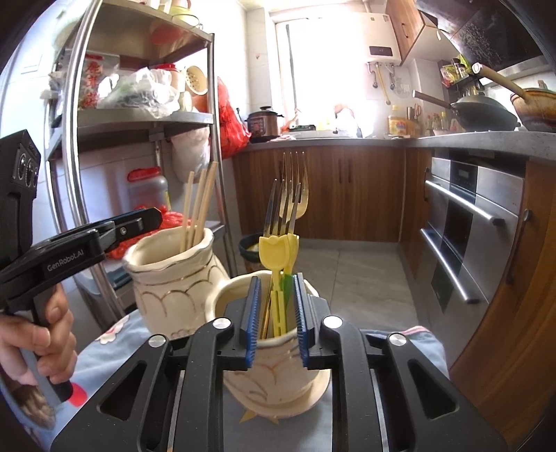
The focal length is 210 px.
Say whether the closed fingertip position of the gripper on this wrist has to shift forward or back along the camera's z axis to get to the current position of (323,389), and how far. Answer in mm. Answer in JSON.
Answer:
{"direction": "forward", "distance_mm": 21}

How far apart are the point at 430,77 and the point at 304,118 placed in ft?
4.02

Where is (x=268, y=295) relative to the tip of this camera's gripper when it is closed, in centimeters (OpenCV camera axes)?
(-0.9, 1.5, 3.6)

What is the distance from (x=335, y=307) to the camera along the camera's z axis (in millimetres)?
990

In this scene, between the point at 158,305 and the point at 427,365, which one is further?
the point at 158,305

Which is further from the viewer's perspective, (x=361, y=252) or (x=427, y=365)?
(x=361, y=252)

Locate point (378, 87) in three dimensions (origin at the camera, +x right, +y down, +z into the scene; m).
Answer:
(0.864, -1.234, 1.397)

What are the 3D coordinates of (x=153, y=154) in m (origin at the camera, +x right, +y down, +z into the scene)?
(-0.587, -0.353, 0.833)

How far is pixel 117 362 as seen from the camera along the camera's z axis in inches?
6.77

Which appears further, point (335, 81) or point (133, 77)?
point (335, 81)

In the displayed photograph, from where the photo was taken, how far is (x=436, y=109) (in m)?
1.07

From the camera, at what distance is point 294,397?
13.8 cm

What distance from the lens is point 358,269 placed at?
1276mm

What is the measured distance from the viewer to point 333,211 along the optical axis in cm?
142.0

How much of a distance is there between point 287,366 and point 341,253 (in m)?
1.44

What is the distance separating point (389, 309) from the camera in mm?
901

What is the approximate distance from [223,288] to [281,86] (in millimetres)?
2080

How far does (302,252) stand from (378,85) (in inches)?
62.33

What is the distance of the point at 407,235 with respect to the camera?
3.771 feet

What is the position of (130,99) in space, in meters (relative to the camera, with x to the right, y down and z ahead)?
(-0.366, -0.322, 0.358)

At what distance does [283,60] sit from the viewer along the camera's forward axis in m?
1.59

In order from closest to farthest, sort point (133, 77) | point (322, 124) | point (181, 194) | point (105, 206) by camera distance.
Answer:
point (133, 77), point (105, 206), point (181, 194), point (322, 124)

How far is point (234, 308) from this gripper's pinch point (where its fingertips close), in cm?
4.0

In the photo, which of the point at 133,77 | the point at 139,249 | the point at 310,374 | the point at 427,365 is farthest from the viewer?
the point at 133,77

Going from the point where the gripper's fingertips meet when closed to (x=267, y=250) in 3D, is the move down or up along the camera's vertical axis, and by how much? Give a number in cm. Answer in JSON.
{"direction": "up", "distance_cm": 2.2}

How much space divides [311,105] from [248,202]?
1065 mm

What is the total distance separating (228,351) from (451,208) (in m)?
0.78
